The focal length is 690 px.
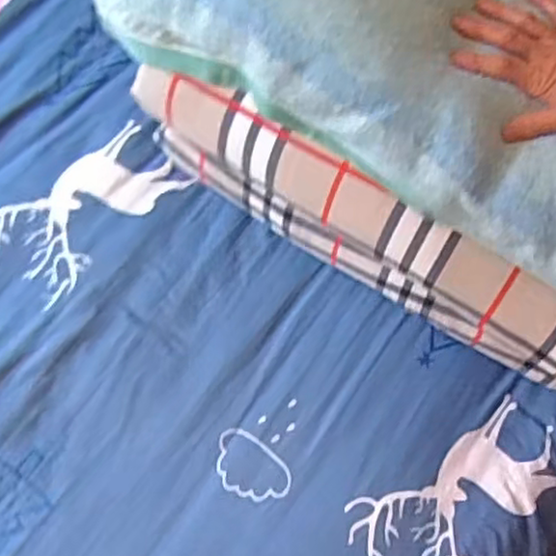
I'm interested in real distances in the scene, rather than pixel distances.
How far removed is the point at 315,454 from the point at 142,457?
208 mm

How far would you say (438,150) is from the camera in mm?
605

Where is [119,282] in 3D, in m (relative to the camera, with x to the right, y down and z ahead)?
(-0.193, 0.008, 0.926)

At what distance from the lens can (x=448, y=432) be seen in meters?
0.826

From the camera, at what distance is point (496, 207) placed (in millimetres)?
602

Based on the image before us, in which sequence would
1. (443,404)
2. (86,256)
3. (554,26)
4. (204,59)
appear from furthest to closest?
(86,256) → (443,404) → (204,59) → (554,26)

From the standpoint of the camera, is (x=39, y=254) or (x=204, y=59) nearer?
(x=204, y=59)

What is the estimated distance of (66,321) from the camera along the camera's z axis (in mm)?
919

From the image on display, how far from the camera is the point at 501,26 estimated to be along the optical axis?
61.9 centimetres

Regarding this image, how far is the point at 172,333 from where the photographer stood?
0.903m

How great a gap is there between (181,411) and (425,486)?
0.313 m

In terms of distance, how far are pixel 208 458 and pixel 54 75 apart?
557 mm

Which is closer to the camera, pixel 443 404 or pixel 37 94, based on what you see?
pixel 443 404

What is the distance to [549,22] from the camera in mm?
614

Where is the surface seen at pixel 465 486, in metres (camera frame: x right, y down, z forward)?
(0.230, 0.254, 0.803)

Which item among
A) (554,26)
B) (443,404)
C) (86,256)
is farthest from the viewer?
(86,256)

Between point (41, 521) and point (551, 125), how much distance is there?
0.729 m

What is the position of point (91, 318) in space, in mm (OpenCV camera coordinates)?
(-226, 53, 917)

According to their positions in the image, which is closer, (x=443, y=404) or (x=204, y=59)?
(x=204, y=59)

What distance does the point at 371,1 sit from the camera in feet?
1.987

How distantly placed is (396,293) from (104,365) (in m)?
0.374

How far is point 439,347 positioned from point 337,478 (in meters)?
0.203

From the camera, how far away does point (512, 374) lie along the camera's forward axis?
2.693ft
